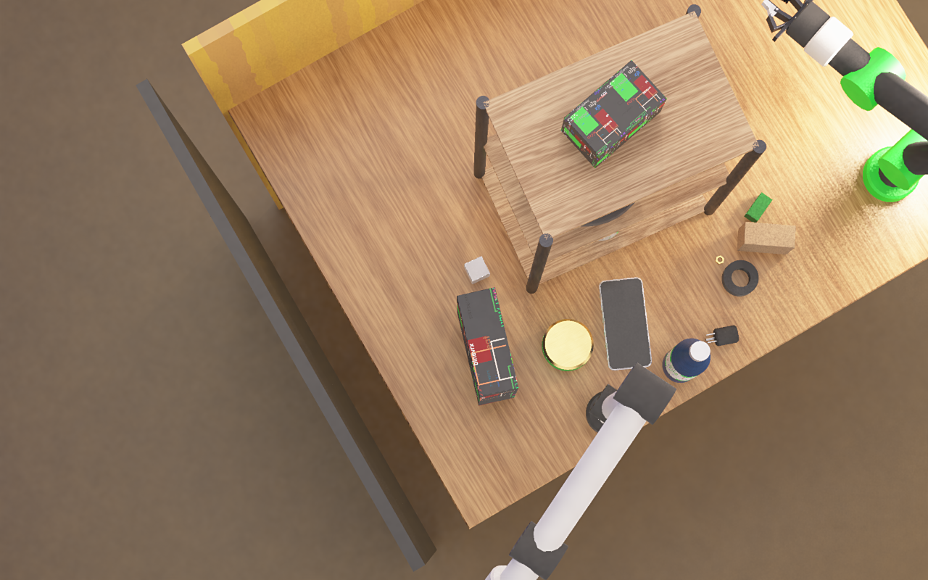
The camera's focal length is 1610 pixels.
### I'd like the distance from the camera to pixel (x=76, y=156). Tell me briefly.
Around 3.64 m.

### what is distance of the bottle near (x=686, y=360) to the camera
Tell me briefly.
The camera is 2.52 m from the bottle near (x=686, y=360).

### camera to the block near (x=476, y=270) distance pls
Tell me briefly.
About 2.69 m from the camera.

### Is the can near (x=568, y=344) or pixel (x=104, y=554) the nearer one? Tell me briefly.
Pretty sure it's the can near (x=568, y=344).

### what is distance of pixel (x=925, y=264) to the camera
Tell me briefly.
Approximately 3.60 m.

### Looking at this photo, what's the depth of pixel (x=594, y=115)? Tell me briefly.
It's roughly 2.20 m from the lens.

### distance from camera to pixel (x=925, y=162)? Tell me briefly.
Pixel (x=925, y=162) sits about 2.50 m away.

